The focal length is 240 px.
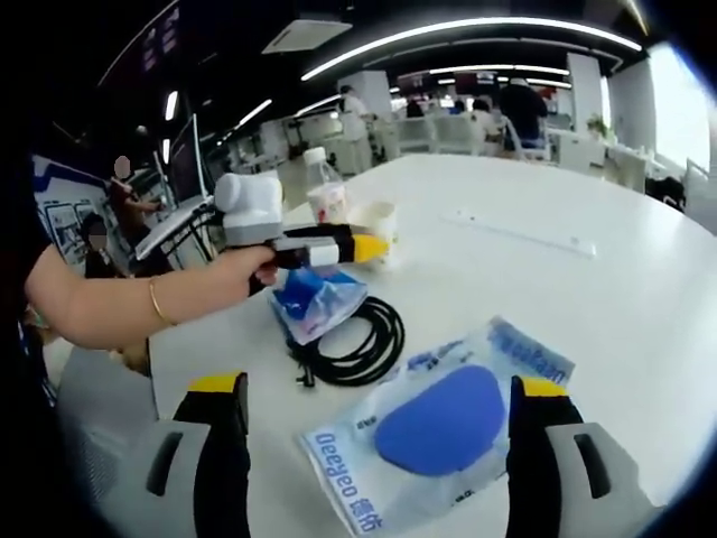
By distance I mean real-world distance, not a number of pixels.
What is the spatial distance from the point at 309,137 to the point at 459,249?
5.606 meters

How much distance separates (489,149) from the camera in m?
2.053

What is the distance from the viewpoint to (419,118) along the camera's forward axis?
2.337 m

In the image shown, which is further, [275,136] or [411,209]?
[275,136]

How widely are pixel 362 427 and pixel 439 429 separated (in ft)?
0.199

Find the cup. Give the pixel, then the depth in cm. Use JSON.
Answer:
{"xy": [379, 224], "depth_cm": 28.3}

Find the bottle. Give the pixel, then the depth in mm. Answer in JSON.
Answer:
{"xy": [325, 191], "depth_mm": 329}

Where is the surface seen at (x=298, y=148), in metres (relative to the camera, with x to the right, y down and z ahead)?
(-1.744, -2.905, 4.822)

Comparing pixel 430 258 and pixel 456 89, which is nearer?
pixel 430 258

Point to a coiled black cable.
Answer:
[364,336]

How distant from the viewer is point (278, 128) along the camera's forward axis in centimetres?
448.6

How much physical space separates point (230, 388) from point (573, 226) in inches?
20.27

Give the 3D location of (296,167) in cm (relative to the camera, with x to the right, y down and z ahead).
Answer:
(-169.6, -232.3, 469.4)

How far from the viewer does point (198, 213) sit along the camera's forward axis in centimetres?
47.0

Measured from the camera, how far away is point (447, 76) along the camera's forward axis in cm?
230.4

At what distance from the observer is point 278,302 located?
30.8cm

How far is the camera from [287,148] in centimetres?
475.6

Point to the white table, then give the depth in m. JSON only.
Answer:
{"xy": [538, 280], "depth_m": 0.252}

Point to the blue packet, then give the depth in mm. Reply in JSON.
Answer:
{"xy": [314, 300], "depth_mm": 229}

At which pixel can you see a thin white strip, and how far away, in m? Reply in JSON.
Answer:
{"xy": [515, 235], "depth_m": 0.338}

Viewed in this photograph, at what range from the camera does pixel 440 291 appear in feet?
0.917

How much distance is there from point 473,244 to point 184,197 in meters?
0.823

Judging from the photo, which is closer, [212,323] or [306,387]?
[306,387]
